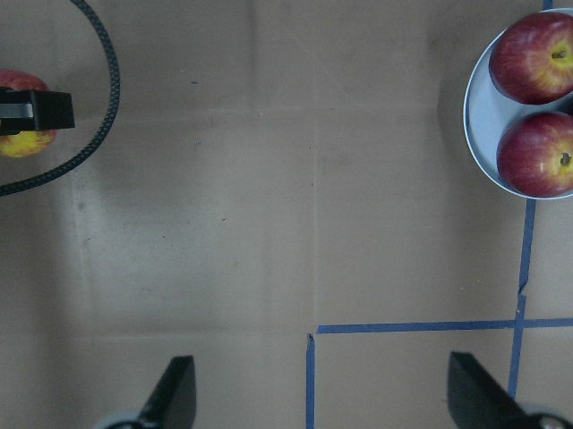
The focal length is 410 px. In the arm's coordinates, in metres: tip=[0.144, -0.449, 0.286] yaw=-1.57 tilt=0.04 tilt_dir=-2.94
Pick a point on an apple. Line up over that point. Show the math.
Apple: at (532, 54)
Going straight down, the gripper lands at: (298, 234)
Offset right in the image ≈ 0.197 m
Offset up in the image ≈ 0.166 m
Image right, in the arm's axes = (cos(yaw), sin(yaw)) = (cos(-1.57), sin(-1.57)) = (0.001, -1.000)
Image up, in the arm's axes = (-sin(yaw), cos(yaw)) = (1.000, 0.001)
Move = offset right · image right + offset up · image up = 0.197 · (0.001, -1.000) + 0.166 · (1.000, 0.001) = (0.166, -0.197) m
Target = tip + move = (0.144, -0.449) + (0.166, -0.197) = (0.310, -0.646) m
Distance to move = √(0.166² + (-0.197)²) = 0.258 m
Lined up before the move (within 0.02 m)? 0.258 ≥ 0.02, so no
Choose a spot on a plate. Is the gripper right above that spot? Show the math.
Plate: at (488, 111)
Going straight down, the gripper lands at: (298, 234)
Offset right in the image ≈ 0.193 m
Offset up in the image ≈ 0.126 m
Image right, in the arm's axes = (cos(yaw), sin(yaw)) = (cos(-1.57), sin(-1.57)) = (0.001, -1.000)
Image up, in the arm's axes = (-sin(yaw), cos(yaw)) = (1.000, 0.001)
Move = offset right · image right + offset up · image up = 0.193 · (0.001, -1.000) + 0.126 · (1.000, 0.001) = (0.126, -0.193) m
Target = tip + move = (0.144, -0.449) + (0.126, -0.193) = (0.270, -0.642) m
Distance to move = √(0.126² + (-0.193)²) = 0.230 m
Lined up (within 0.02 m)? 0.230 ≥ 0.02, so no
